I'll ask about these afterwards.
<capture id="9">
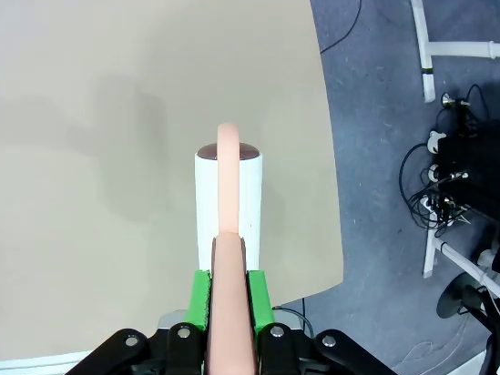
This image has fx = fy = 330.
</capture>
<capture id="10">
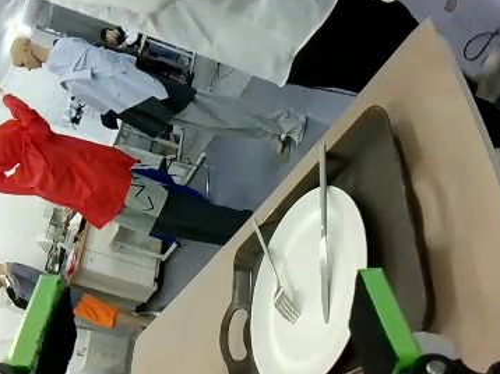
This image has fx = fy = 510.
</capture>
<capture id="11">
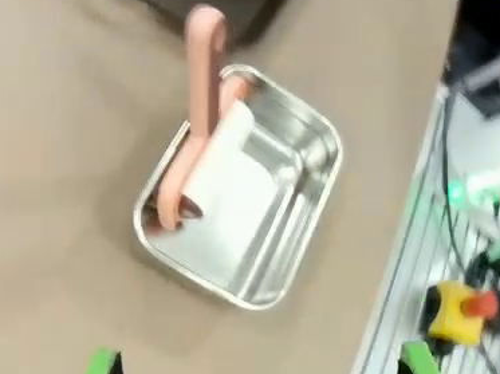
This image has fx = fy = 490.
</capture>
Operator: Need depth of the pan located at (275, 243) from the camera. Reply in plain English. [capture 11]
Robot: I'd estimate 0.413 meters.
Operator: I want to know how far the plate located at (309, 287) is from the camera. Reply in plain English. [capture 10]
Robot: Its depth is about 0.612 meters.
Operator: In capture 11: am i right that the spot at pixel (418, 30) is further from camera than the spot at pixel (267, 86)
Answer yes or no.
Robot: Yes.
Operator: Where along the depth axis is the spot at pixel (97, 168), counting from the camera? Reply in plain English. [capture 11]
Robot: It's roughly 0.375 meters from the lens.
